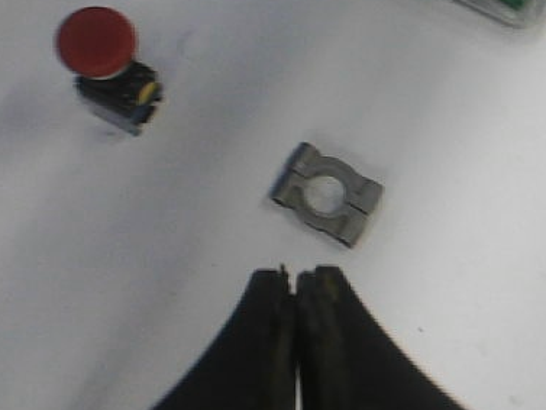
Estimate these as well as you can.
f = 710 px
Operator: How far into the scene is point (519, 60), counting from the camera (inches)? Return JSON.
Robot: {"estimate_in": 16.5}
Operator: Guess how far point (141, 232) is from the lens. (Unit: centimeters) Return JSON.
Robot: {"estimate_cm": 39.0}
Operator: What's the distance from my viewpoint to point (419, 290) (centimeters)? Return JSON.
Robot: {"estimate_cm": 37.9}
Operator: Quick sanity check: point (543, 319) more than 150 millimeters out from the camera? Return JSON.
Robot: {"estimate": true}
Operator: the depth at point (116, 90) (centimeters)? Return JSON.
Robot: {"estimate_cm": 37.0}
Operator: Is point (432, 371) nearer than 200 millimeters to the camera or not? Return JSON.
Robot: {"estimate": false}
